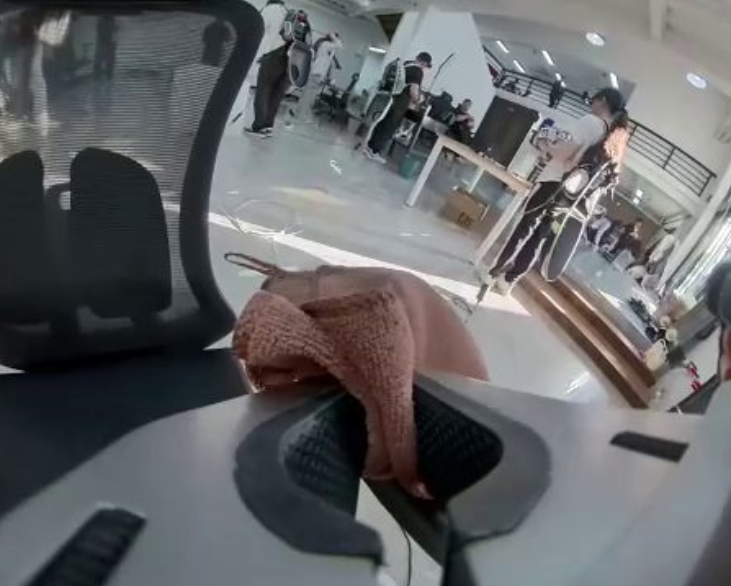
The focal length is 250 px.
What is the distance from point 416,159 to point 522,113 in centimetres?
182.1

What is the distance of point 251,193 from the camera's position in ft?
5.060

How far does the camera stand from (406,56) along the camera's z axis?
9.646ft

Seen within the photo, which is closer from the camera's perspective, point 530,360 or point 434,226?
point 530,360

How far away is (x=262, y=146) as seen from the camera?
7.282 ft

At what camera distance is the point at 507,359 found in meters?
1.310

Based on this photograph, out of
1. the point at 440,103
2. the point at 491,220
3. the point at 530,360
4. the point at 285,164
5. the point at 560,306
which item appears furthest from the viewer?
the point at 440,103

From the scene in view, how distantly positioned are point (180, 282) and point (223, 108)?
0.867 ft

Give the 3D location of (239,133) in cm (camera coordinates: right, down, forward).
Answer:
(-142.5, -169.4, 222.1)

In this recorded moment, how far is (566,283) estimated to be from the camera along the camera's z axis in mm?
1885

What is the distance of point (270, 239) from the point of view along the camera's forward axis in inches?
51.23

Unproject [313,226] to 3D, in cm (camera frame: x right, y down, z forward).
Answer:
(-34.2, -42.0, 154.1)

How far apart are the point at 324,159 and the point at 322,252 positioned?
5.728 feet

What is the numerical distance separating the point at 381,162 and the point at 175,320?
352.1cm

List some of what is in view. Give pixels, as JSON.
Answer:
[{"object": "cloth", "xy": [350, 347]}]

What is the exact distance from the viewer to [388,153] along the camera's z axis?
3.604 metres

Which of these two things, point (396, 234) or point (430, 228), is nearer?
point (396, 234)

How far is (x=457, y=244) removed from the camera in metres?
2.152
